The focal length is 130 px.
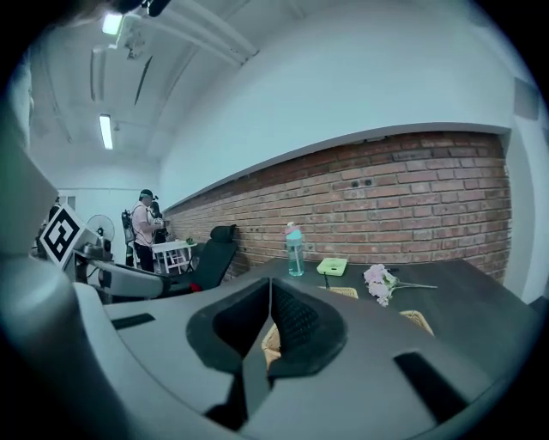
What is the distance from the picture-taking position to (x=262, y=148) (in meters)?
0.811

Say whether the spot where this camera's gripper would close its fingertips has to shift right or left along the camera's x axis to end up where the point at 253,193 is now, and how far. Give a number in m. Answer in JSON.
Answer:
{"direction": "left", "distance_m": 0.156}

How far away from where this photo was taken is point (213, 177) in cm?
117.7

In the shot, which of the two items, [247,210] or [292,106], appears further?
[247,210]

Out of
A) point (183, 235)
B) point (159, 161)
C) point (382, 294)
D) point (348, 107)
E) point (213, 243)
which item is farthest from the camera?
point (159, 161)

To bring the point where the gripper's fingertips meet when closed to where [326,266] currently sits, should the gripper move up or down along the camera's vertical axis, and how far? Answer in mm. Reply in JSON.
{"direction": "down", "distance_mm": 207}

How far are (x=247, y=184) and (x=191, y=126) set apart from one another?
155.7cm

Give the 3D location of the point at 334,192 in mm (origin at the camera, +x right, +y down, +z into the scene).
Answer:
(358, -138, 698)

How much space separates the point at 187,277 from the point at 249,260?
698 mm

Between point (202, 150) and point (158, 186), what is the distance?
3118 millimetres

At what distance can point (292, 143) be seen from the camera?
0.690 m

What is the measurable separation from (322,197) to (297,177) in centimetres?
21.7

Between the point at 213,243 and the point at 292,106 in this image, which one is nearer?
the point at 292,106

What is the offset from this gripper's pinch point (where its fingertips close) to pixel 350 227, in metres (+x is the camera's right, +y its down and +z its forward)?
(0.439, 0.011, 0.551)

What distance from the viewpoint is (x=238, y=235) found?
1192 mm

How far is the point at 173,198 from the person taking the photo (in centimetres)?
204.6

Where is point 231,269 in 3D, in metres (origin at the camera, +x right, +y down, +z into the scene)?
(-0.452, 0.578, 1.304)

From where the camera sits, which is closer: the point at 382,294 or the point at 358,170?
the point at 382,294

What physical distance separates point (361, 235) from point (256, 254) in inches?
31.77

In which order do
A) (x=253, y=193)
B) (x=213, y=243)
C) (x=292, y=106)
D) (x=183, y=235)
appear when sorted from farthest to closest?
(x=183, y=235) → (x=213, y=243) → (x=253, y=193) → (x=292, y=106)

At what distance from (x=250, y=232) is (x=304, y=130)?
866 millimetres

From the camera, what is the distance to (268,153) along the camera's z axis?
31.08 inches

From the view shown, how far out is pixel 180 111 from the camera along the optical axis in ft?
5.589

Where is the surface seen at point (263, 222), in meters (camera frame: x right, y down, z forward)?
(-0.072, 0.049, 1.009)

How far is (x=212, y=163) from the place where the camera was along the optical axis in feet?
3.878

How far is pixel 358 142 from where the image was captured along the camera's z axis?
1.935ft

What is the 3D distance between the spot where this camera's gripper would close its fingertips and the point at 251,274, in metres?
0.640
